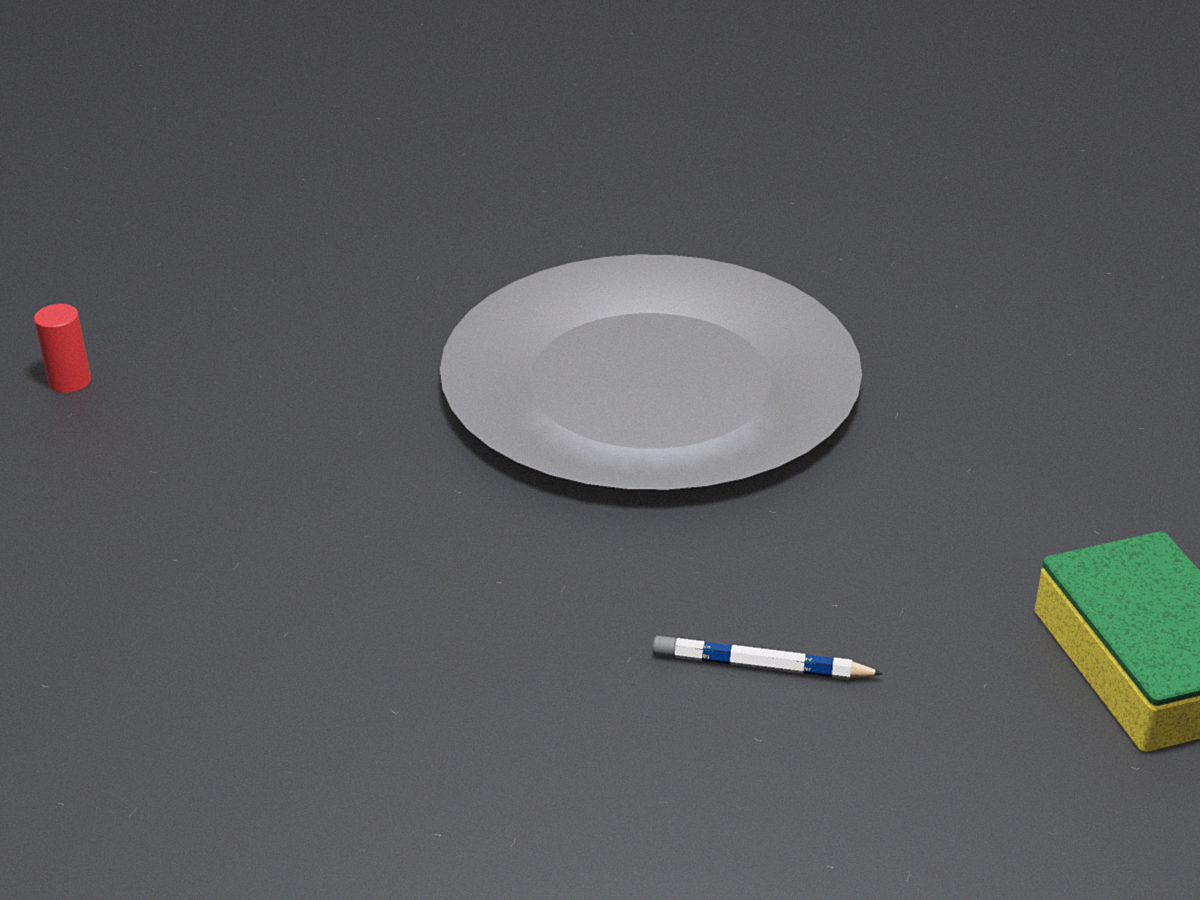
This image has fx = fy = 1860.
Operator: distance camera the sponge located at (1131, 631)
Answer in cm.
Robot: Maybe 93.1 cm.
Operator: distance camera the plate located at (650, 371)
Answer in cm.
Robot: Maybe 118.2 cm.
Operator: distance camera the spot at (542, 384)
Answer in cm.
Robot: Maybe 117.1 cm.
